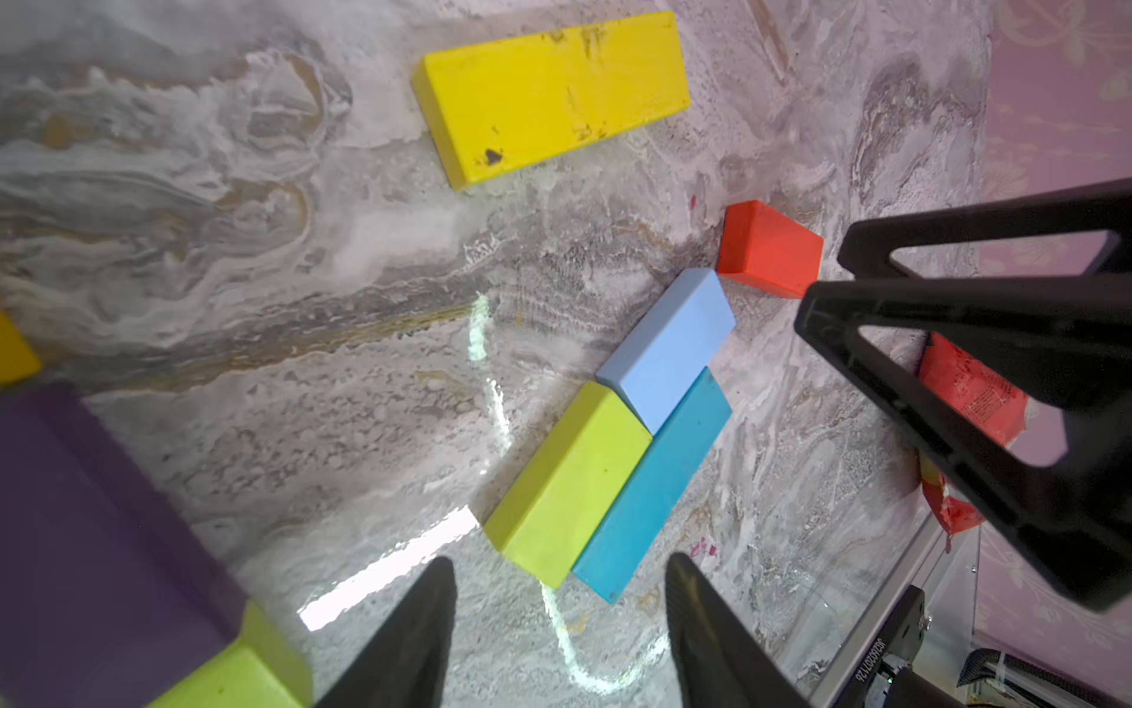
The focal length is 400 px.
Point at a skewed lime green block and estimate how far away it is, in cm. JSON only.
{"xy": [540, 527], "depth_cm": 12.7}
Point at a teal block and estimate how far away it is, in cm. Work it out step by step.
Location: (678, 451)
Endpoints: (592, 589), (718, 385)
Size in pixels = √((718 - 592)² + (589 - 385)²) = 240 px
Real size ≈ 9.0 cm
Depth = focal length × real size / size in pixels = 400 × 9.0 / 240 = 15.0 cm
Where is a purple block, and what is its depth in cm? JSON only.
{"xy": [119, 600], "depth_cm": 7.6}
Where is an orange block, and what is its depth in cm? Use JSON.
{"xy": [768, 252], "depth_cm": 17.4}
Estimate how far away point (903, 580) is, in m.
0.37
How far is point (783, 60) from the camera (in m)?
0.19
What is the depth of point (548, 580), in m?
0.13
